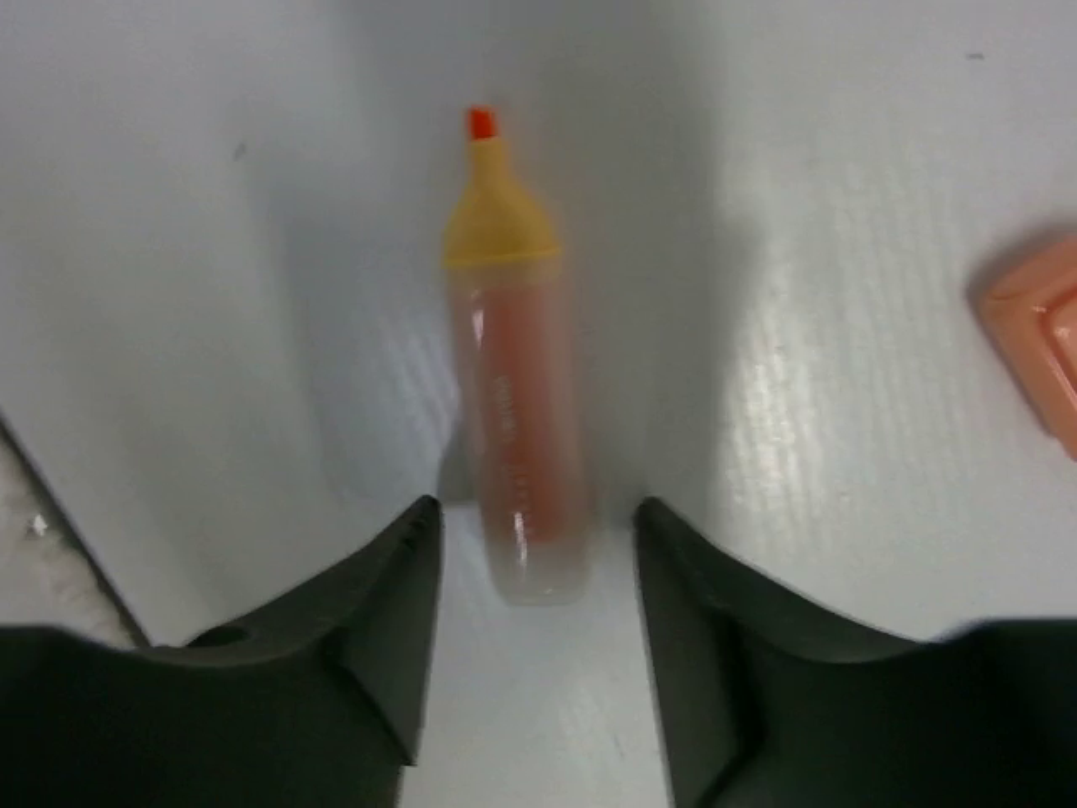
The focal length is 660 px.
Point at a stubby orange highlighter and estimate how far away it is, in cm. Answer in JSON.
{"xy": [502, 251], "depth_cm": 12.3}
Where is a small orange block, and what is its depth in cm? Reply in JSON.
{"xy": [1030, 307], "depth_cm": 11.8}
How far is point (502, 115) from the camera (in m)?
0.121
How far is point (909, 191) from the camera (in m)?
0.119
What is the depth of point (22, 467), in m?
0.161
